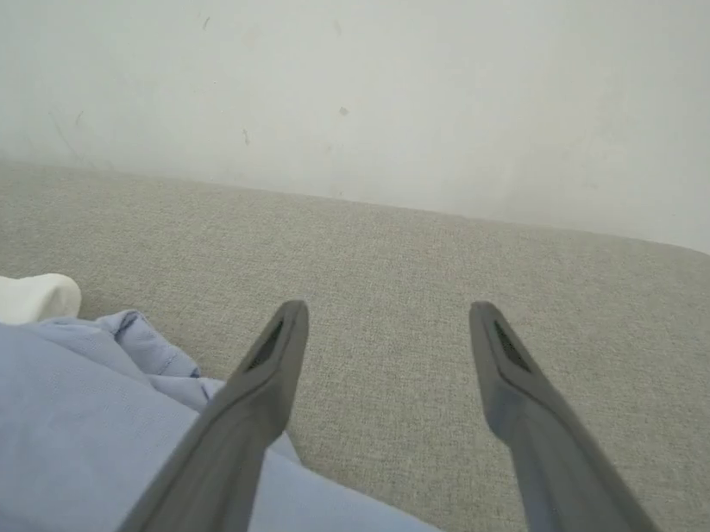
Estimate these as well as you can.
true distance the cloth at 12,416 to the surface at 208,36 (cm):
44.7
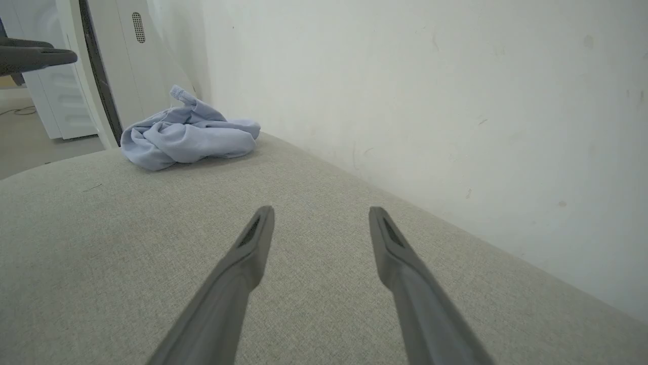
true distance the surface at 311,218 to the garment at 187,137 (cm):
22.1
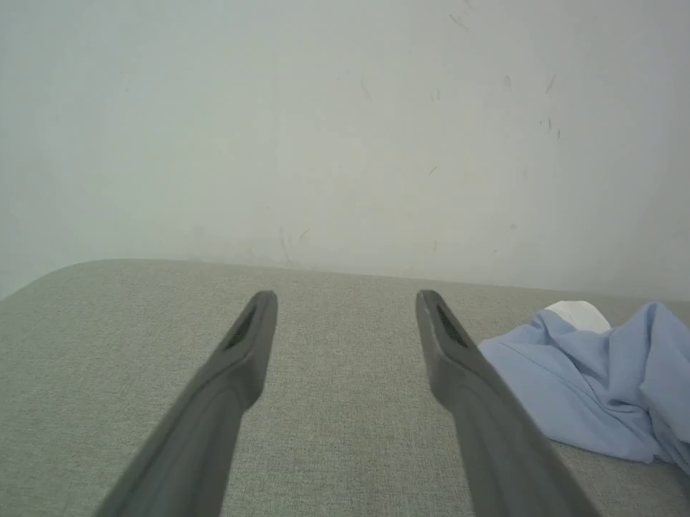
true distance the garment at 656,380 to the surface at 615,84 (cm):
47.7
